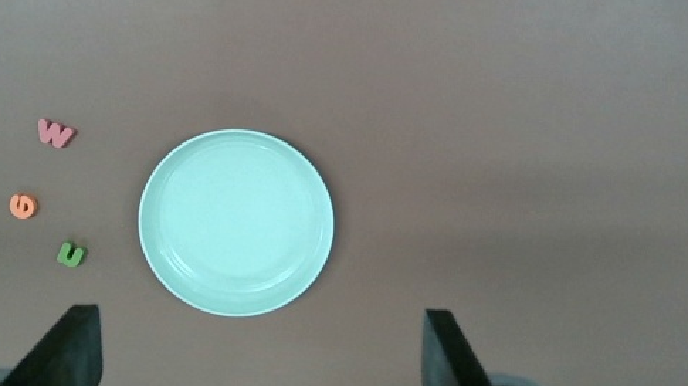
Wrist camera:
Should the hand be moved left or right to match up with the blue plate @ (234, 212)?
=> left
Along the gripper's pointing direction, would the blue plate @ (234, 212) lie beyond a 35 in advance? Return a boolean.
=> false
